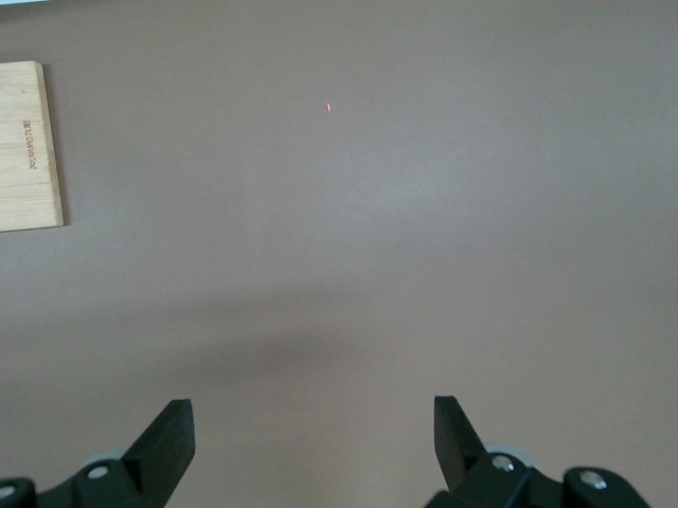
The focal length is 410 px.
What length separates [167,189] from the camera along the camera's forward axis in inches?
24.27

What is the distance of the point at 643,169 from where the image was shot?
0.609m

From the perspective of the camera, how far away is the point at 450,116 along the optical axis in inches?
23.88

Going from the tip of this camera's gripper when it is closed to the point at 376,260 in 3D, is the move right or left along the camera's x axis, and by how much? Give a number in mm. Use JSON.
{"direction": "right", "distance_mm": 63}

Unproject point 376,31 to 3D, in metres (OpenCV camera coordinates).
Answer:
(0.051, -0.331, 0.600)

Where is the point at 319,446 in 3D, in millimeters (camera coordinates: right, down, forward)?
(-35, 298, 638)

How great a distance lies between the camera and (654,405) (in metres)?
0.629

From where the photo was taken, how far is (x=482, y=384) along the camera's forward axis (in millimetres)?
630

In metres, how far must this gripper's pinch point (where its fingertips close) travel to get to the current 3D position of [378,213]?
0.474

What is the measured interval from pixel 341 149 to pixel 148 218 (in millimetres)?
310

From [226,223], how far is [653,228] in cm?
64.5

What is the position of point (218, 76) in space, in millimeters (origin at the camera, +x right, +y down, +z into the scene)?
(-183, -266, 606)

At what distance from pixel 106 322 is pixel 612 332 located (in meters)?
0.780

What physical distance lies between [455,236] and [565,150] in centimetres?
20.8

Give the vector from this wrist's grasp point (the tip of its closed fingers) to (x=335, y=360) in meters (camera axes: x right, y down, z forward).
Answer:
(0.001, 0.101, 0.466)

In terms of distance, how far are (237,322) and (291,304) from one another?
88 millimetres

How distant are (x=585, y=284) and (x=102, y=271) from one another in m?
0.738

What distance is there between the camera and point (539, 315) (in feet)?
2.044

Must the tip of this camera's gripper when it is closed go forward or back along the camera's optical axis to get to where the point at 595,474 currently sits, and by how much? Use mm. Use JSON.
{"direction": "back", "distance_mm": 68}

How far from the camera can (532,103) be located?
60.4 cm

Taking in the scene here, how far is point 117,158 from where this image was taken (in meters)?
0.614

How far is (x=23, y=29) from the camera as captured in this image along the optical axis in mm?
605
